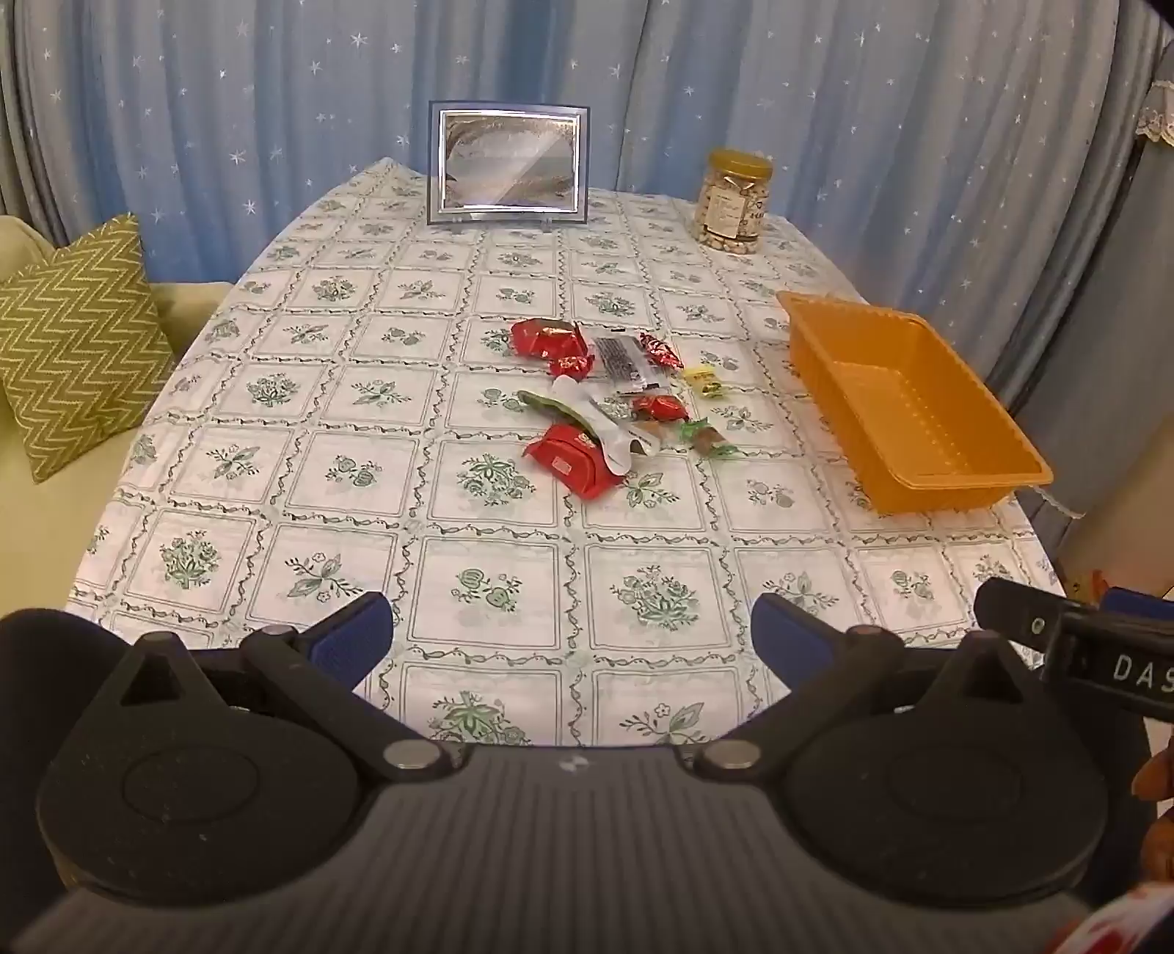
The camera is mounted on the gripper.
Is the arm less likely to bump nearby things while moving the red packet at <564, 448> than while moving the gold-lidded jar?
yes
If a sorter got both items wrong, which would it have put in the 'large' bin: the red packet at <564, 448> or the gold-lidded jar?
the red packet
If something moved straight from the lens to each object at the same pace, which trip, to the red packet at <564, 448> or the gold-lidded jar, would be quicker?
the red packet
